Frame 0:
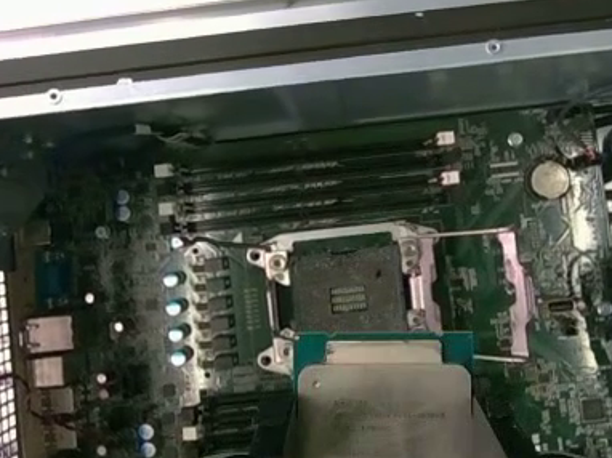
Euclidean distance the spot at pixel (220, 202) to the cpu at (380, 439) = 209 mm.
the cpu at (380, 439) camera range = 158 mm.
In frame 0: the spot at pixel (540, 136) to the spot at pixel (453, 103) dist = 60 mm.
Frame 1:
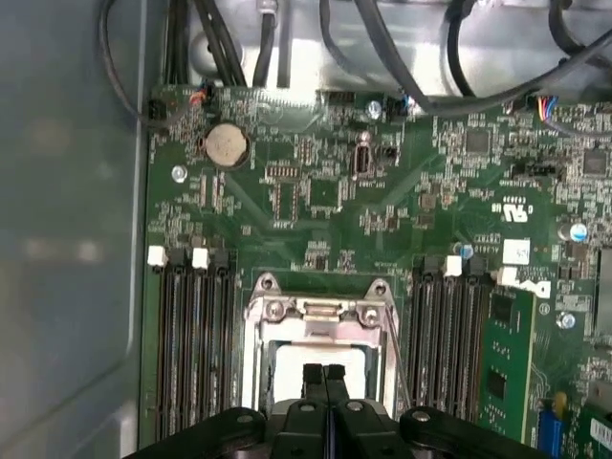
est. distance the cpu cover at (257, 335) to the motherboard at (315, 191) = 76 mm.
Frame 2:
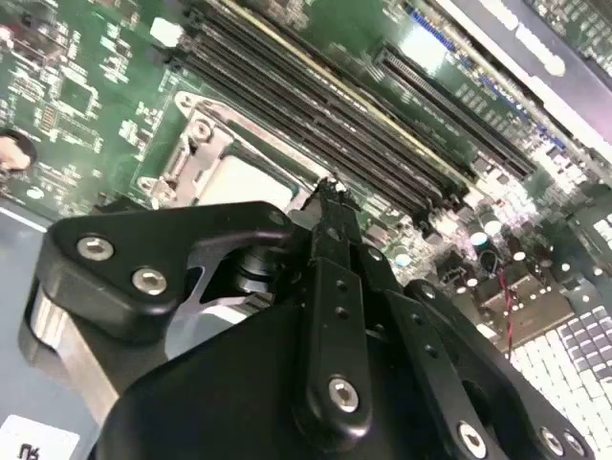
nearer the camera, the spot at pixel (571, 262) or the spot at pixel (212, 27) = The spot at pixel (212, 27).
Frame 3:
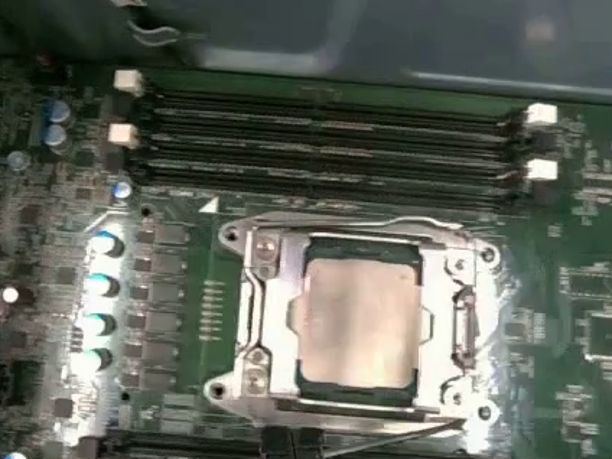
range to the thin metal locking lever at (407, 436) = 201 mm.
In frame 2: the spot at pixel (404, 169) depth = 184 mm.
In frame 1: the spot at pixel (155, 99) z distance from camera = 179 mm.
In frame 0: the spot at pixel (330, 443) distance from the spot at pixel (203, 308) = 198 mm.
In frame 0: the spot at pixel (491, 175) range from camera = 335 mm.
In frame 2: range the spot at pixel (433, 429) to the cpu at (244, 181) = 147 mm.
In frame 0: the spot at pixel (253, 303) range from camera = 345 mm.
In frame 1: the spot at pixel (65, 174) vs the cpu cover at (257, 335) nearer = The spot at pixel (65, 174).
